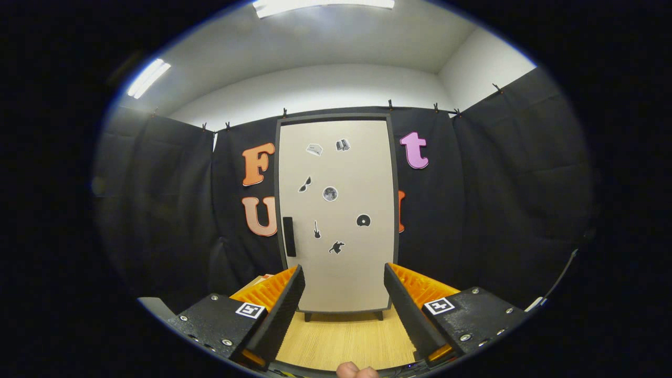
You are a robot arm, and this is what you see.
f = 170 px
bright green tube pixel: not in view
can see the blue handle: nope
